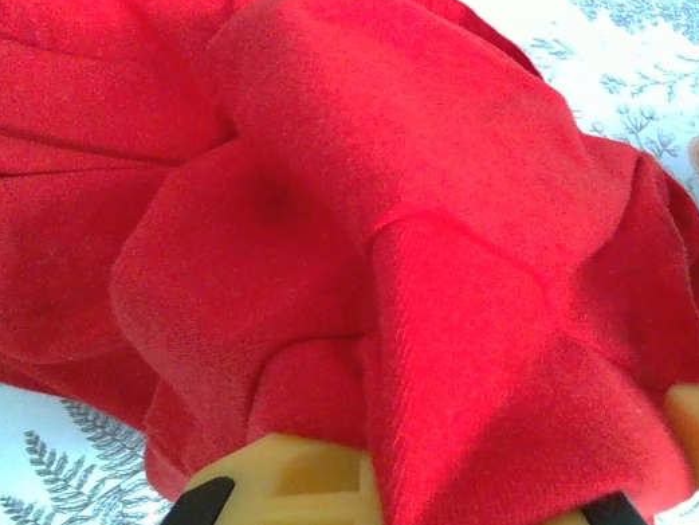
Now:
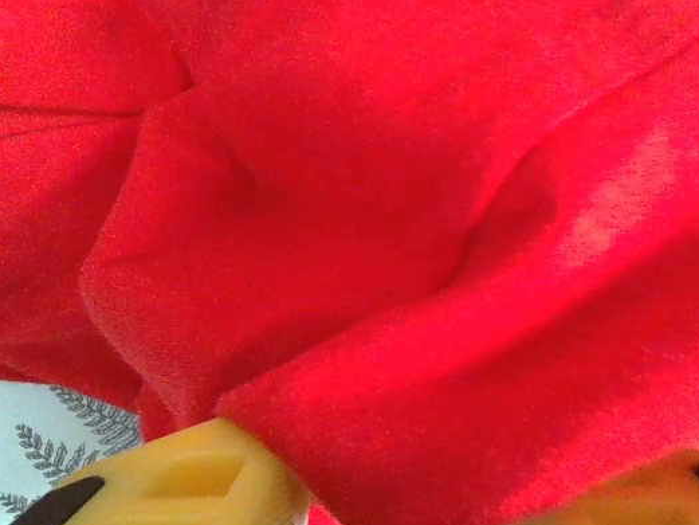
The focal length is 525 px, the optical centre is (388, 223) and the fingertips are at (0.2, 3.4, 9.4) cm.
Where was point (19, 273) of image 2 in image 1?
[52, 295]
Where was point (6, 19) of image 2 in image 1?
[75, 66]
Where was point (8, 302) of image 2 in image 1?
[40, 320]
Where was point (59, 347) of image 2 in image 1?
[78, 364]
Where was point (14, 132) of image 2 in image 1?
[65, 169]
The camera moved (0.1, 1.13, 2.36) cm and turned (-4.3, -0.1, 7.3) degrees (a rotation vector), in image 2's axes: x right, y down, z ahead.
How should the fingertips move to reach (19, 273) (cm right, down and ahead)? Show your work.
In image 1: (52, 295)
Lens distortion: small
Without the rotation = (52, 295) rotated by (4.3, 0.1, -7.3) degrees = (66, 297)
Disparity in x = 66 - 19 = 47 px
Pixels from centre = 66 - 388 = -322 px
Depth = (focal length * move right - pixels from centre * move ahead) / disparity = (525 * 0.1 - (-322) * 2.36) / 47 = (52.5 - (-759.92)) / 47 = 812.42 / 47 = 17.3 cm
Right of the camera ~ -12.3 cm
Down from the camera ~ 1.7 cm
Offset = (right, down, depth) - fingertips = (-12.3, 1.7, 17.3) - (0.2, 3.4, 9.4) = (-12.5, -1.7, 7.9) cm
Between the fingers? no
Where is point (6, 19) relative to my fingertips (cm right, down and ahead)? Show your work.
In image 1: (75, 66)
Lens distortion: small
Without the rotation = (75, 66) rotated by (4.3, 0.1, -7.3) degrees = (49, 65)
Disparity in y = 65 - 19 = 46 px
Pixels from centre = 65 - 223 = -158 px
Depth = (focal length * move down - pixels from centre * move ahead) / disparity = (525 * 1.13 - (-158) * 2.36) / 46 = (593.25 - (-372.88)) / 46 = 966.13 / 46 = 21.0 cm
Right of the camera ~ -15.5 cm
Down from the camera ~ -8.3 cm
Offset = (right, down, depth) - fingertips = (-15.5, -8.3, 21.0) - (0.2, 3.4, 9.4) = (-15.7, -11.7, 11.6) cm
Between the fingers? no
